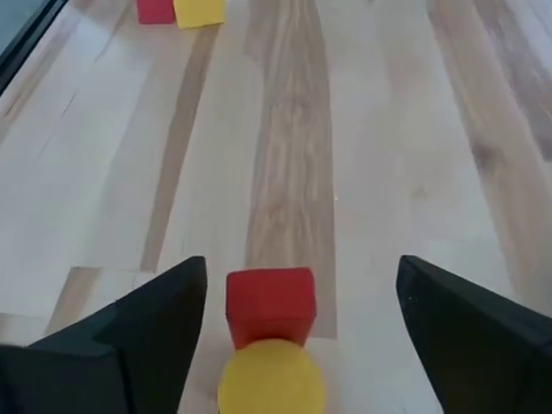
Query: Which horizontal and vertical shift centers the end effector on the red block @ (269, 297)? Roughly is fine.
Result: Left: 1 centimetre; down: 0 centimetres
